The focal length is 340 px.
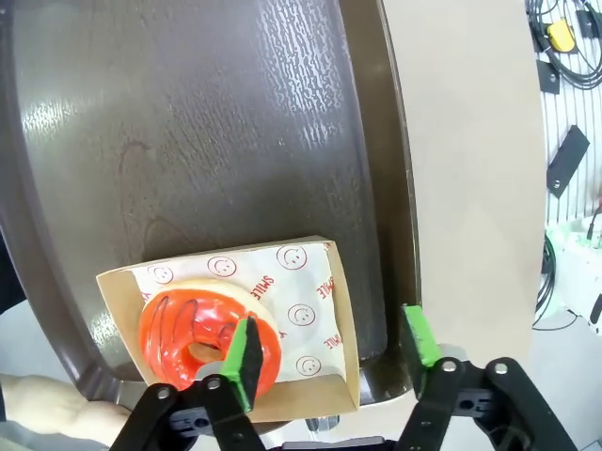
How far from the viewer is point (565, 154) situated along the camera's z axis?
515 mm

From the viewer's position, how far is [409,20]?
34.8 cm

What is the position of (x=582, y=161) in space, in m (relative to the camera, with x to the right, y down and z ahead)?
(0.593, -0.144, 0.533)

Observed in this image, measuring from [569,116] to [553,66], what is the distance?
0.112m

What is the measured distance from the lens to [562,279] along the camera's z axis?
56.0 centimetres

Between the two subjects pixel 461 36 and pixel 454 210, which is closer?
pixel 461 36

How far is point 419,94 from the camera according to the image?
14.97 inches

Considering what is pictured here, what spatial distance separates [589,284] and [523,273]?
0.201 meters

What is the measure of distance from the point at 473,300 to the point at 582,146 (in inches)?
15.98

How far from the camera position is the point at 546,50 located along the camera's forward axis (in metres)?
0.443

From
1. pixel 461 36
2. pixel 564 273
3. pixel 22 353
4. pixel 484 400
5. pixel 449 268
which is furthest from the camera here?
pixel 22 353

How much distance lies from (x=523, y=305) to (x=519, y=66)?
0.380m

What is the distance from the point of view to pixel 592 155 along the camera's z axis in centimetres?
52.8

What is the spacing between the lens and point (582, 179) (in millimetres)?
546

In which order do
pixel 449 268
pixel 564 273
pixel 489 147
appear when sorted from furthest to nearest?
1. pixel 564 273
2. pixel 449 268
3. pixel 489 147

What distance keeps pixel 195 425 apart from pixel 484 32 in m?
0.490

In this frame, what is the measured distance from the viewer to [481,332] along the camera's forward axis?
0.500 metres

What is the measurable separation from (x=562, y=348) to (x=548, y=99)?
1.224 metres

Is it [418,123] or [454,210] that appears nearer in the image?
[418,123]

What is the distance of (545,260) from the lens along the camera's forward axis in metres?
0.572

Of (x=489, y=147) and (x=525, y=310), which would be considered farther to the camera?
(x=525, y=310)

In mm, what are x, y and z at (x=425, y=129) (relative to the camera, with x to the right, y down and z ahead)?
(156, -125, 395)

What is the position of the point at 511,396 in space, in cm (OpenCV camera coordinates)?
(6.2, 4.9, 7.8)
